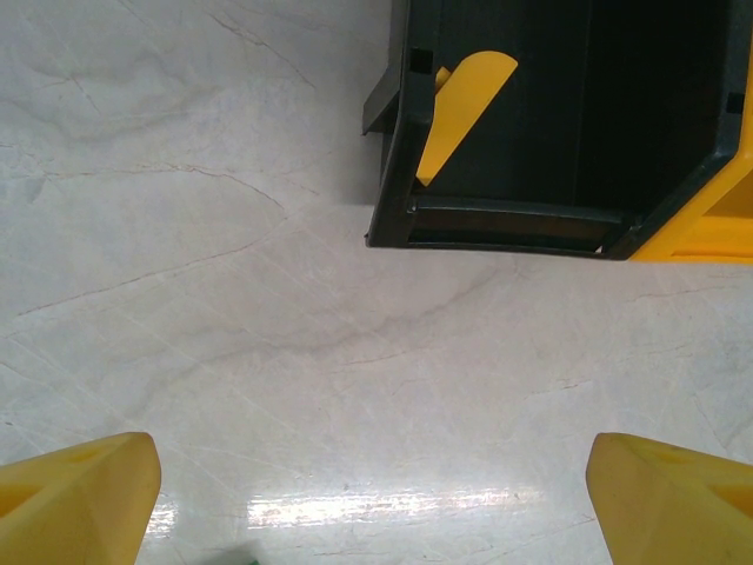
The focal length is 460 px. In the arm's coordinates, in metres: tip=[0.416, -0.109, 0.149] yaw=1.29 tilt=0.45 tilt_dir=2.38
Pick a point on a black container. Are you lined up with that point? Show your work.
Black container: at (615, 118)
Where the gripper would land: (311, 345)
Gap right in the image ≈ 0.134 m
Gap up in the image ≈ 0.102 m
Image right, in the arm's axes = (cos(yaw), sin(yaw)) = (cos(1.29), sin(1.29)) = (0.277, 0.961)
Image up, in the arm's axes = (-sin(yaw), cos(yaw)) = (-0.961, 0.277)
Move = gap right × image right + gap up × image up = 0.134 × (0.277, 0.961) + 0.102 × (-0.961, 0.277) = (-0.061, 0.157) m
Target = tip + move = (0.416, -0.109) + (-0.061, 0.157) = (0.355, 0.048) m
Distance to move = √((-0.061)² + 0.157²) = 0.168 m
Lined up (within 0.02 m)? 0.168 ≥ 0.02, so no
